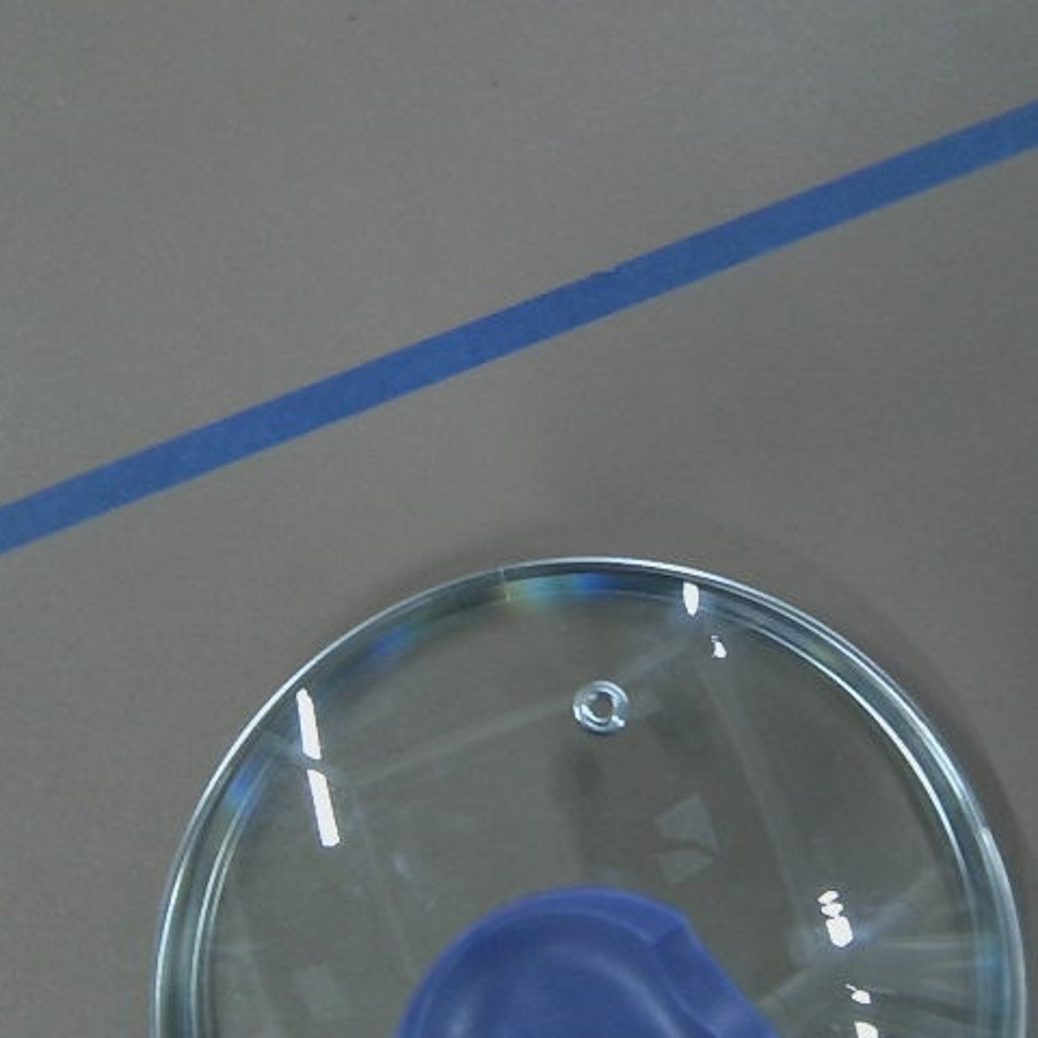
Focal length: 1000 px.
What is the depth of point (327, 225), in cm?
22.9
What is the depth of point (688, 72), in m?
0.234
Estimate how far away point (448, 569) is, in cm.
22.2
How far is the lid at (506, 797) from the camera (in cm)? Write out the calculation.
Physical size: about 16.6 cm
Edge pixels: (204, 797), (972, 797)
Apparent size = 972 - 204 = 768 px
Depth = focal length * physical size / apparent size = 1000 * 16.6 / 768 = 21.6 cm
